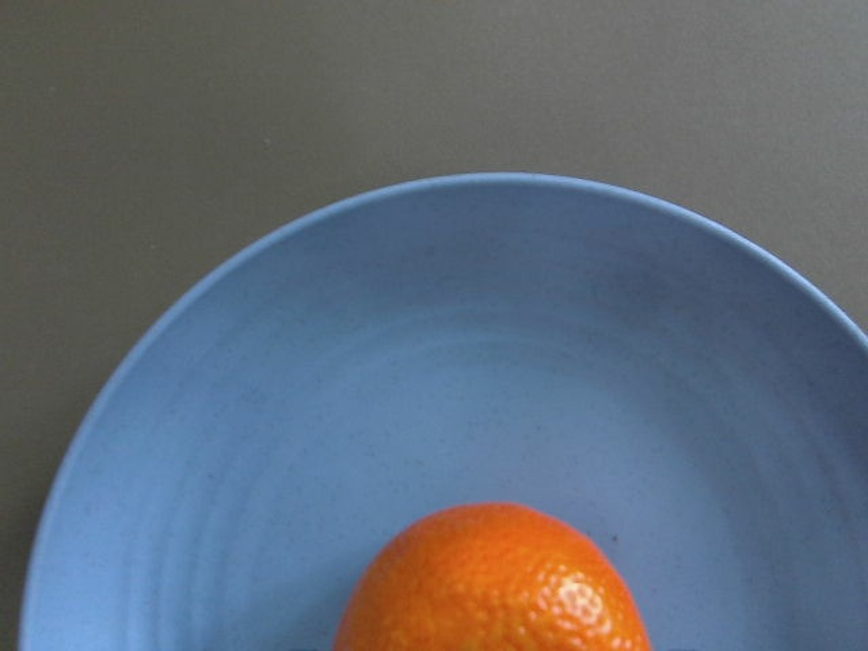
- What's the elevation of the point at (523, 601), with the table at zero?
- 0.055 m
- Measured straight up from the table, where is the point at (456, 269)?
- 0.016 m
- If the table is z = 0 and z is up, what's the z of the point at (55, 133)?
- 0.000 m
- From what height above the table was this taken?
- 0.185 m
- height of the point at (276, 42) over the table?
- 0.000 m
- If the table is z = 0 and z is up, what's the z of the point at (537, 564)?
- 0.049 m
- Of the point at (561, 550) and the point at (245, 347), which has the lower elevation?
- the point at (245, 347)
